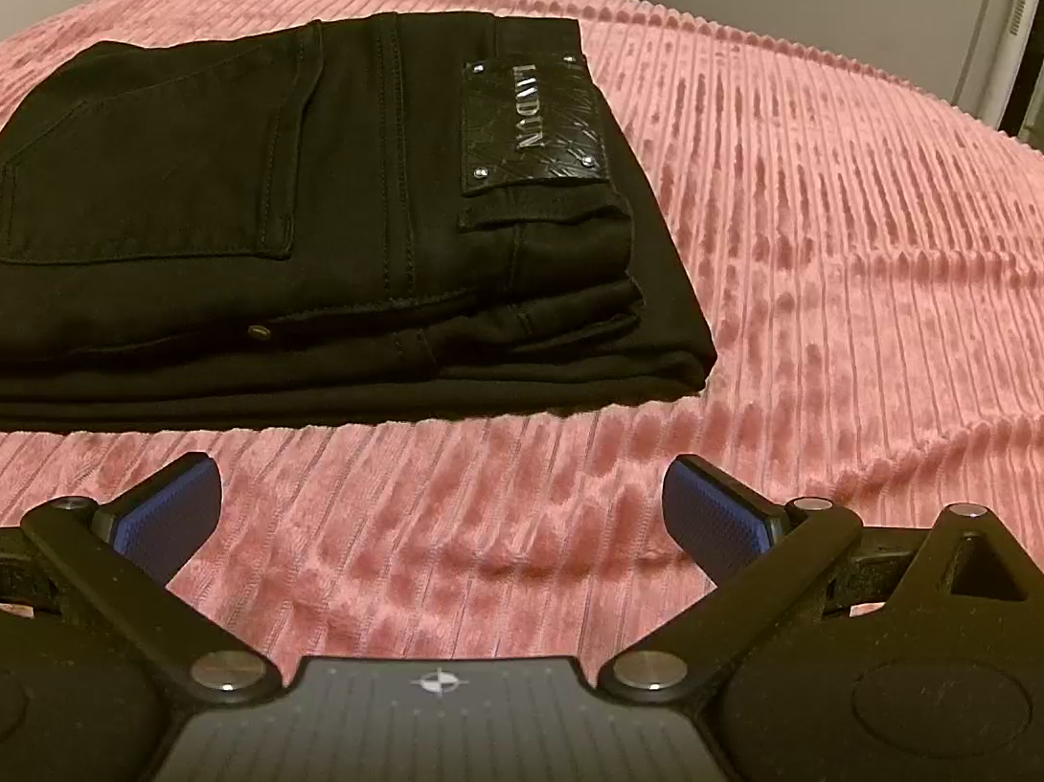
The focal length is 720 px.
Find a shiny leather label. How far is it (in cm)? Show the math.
Position in the image: (528, 111)
Edges: (462, 128), (598, 114)
Apparent size = √((598 − 462)² + (128 − 114)²) = 137 px
Physical size ≈ 5.7 cm
Depth = focal length × physical size / apparent size = 720 × 5.7 / 137 = 30.0 cm
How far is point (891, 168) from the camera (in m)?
0.369
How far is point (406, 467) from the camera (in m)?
0.232
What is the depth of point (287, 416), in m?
0.241
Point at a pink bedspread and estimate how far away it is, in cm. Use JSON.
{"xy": [938, 318], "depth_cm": 27.5}
